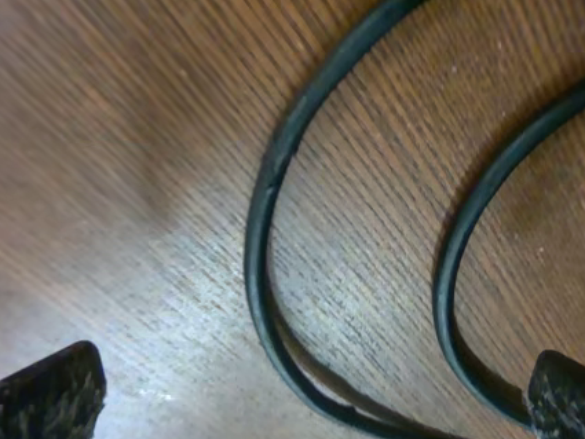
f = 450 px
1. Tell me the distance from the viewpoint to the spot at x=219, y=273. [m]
0.122 m
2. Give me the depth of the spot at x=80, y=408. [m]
0.090 m
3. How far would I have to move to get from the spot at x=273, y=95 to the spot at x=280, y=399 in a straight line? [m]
0.101 m
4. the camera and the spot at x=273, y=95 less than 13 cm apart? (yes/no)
yes
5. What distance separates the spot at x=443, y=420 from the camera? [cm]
14.8 cm
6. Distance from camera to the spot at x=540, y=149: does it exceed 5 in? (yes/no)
no
